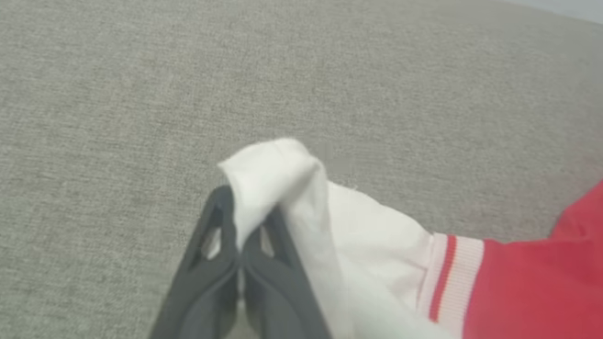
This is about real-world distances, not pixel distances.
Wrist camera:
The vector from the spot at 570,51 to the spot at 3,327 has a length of 408 mm.
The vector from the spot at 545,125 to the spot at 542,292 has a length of 125 mm.
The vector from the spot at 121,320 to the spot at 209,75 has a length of 140 mm.
